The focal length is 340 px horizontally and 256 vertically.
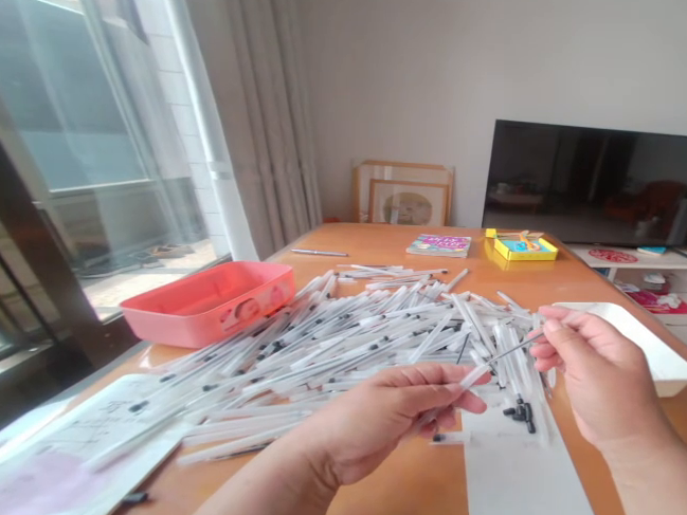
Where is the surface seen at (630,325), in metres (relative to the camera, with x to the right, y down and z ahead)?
(0.407, 0.136, 0.389)

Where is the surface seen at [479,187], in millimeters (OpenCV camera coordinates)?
(636, -463, 1552)

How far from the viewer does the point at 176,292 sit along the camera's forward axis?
2.218 ft

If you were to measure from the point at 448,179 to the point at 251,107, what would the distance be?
939 millimetres

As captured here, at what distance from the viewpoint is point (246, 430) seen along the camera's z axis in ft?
1.317

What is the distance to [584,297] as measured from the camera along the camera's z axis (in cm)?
58.4

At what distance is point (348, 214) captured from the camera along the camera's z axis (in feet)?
6.358

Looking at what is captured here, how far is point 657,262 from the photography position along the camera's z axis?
133.5cm

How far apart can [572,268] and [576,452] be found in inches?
24.67

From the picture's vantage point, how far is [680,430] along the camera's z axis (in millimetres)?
261

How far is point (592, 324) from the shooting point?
236 mm

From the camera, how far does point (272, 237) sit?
136.7 cm

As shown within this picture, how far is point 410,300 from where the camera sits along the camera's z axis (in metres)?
0.613

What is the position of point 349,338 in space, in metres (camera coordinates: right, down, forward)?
(0.010, 0.146, 0.489)
